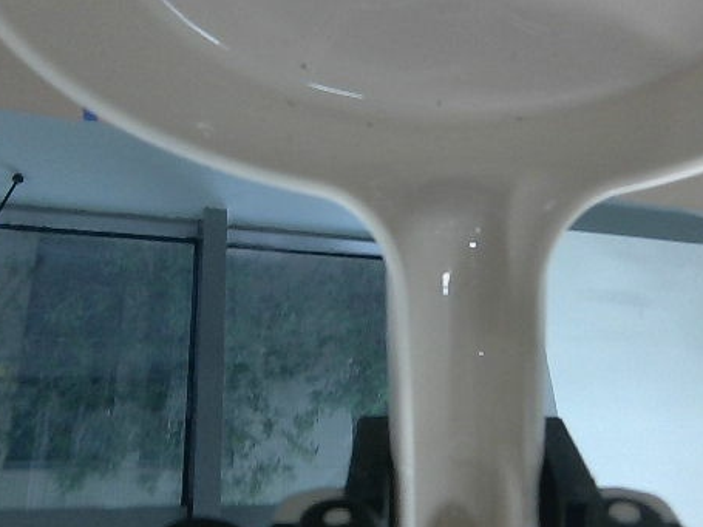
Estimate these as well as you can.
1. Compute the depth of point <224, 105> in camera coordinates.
16.3 centimeters.
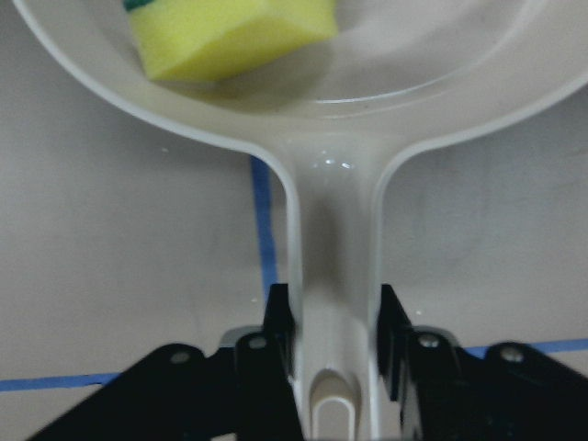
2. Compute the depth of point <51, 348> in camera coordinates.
25.8 centimeters.
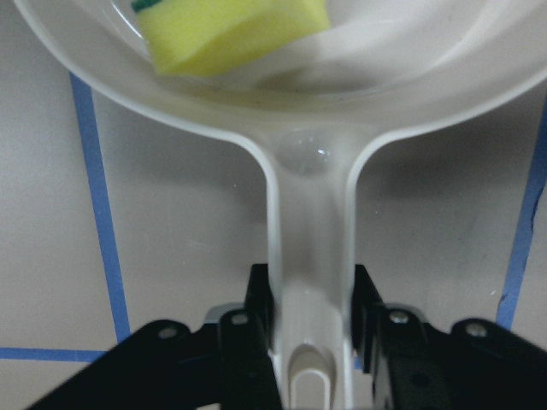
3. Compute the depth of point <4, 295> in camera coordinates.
24.9 centimeters.
